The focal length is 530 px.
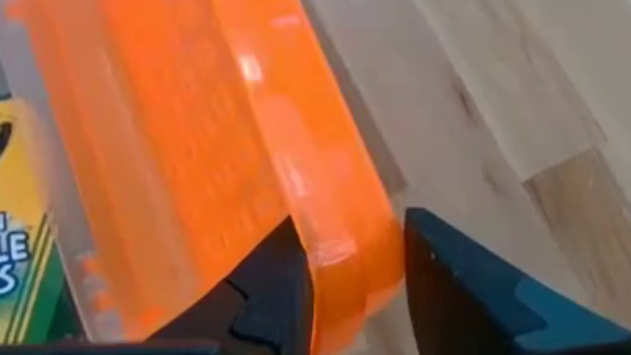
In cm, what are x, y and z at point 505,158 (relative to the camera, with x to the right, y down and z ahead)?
(8.1, -0.8, 22.7)

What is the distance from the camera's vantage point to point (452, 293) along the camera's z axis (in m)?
0.07

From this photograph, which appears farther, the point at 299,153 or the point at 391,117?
the point at 391,117

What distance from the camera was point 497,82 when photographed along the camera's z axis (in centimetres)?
23.3

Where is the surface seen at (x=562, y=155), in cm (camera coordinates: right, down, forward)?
(10.5, -1.0, 22.7)

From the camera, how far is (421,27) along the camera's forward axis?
238mm

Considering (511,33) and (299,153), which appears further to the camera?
(511,33)

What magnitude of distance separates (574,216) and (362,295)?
6.44 inches

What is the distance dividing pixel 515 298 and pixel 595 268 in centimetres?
17.6

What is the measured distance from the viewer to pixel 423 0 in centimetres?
24.0

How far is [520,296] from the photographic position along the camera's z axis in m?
0.07

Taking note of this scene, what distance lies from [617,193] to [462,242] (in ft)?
0.56

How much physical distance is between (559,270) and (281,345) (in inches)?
7.44

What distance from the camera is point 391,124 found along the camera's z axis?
23.1 centimetres

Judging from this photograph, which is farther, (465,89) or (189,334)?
(465,89)

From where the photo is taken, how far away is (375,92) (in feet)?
0.77

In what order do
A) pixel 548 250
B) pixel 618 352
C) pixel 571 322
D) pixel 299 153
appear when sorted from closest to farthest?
pixel 618 352 → pixel 571 322 → pixel 299 153 → pixel 548 250

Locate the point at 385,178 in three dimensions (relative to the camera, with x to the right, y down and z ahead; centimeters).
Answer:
(3.0, 0.0, 22.7)

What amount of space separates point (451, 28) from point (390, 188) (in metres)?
0.08

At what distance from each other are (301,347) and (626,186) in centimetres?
19.7

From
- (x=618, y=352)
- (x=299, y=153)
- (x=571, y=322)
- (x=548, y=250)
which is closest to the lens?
(x=618, y=352)

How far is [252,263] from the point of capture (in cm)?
8.0

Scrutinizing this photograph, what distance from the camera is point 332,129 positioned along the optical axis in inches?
3.97
